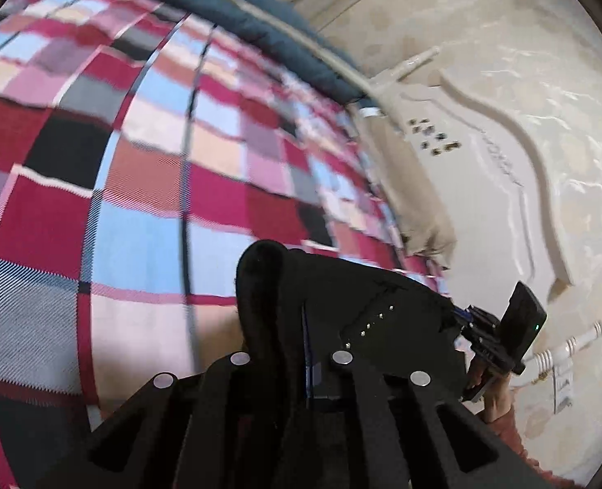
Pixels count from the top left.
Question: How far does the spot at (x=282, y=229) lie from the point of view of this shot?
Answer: 0.254 meters

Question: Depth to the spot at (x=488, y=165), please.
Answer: 0.751 meters

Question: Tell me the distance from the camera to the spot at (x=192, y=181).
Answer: 0.189 meters

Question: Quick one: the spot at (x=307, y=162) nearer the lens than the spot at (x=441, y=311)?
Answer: nope

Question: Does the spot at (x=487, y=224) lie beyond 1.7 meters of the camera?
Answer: nope

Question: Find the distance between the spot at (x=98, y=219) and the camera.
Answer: 0.115 meters

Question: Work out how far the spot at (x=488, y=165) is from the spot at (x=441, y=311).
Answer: 0.826 meters

